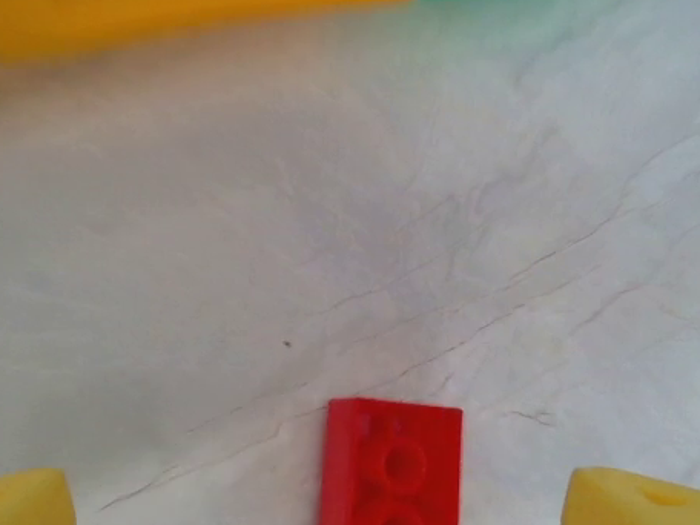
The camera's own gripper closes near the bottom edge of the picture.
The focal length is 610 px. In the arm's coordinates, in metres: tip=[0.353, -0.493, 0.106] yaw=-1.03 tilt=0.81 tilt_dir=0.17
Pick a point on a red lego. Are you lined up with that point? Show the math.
Red lego: pixel (389, 501)
Going straight down, the gripper lands at: (219, 480)
Error right in the picture ≈ 0.039 m
Error up in the picture ≈ -0.005 m
Picture right, in the arm's axes = (cos(yaw), sin(yaw)) = (cos(-1.03), sin(-1.03)) = (0.515, -0.857)
Picture up, in the arm's axes = (-sin(yaw), cos(yaw)) = (0.857, 0.515)
Move = error right · picture right + error up · picture up = 0.039 · (0.515, -0.857) + (-0.005) · (0.857, 0.515) = (0.016, -0.036) m
Goal = tip + move = (0.353, -0.493) + (0.016, -0.036) = (0.369, -0.529) m
Distance to move = √(0.016² + (-0.036)²) = 0.039 m
Lined up (within 0.02 m)? 0.039 ≥ 0.02, so no
